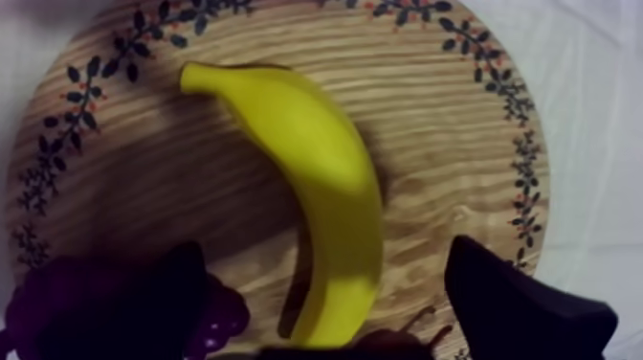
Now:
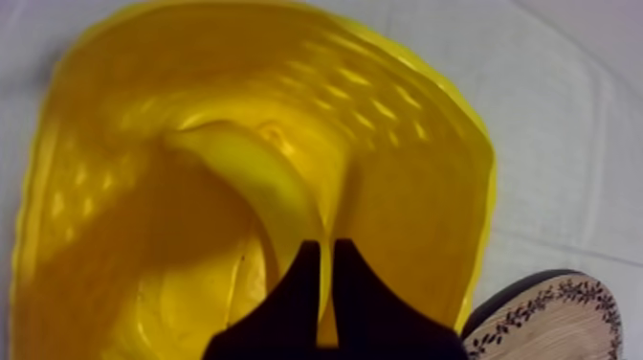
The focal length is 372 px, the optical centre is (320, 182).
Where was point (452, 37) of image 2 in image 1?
out of view
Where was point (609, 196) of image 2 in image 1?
out of view
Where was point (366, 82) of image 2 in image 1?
out of view
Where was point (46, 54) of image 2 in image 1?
out of view
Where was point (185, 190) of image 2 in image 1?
out of view
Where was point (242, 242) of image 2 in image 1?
out of view
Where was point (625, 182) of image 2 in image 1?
out of view
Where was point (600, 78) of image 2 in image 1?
out of view
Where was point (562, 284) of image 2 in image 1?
out of view
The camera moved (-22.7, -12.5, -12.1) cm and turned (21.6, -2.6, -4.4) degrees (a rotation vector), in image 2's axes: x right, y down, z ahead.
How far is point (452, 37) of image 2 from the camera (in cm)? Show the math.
Same point in image 1: out of view, so can't triangulate
Depth by eye ≈ 27.7 cm
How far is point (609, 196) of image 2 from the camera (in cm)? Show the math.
Same point in image 1: out of view, so can't triangulate
Depth by eye ≈ 31.6 cm
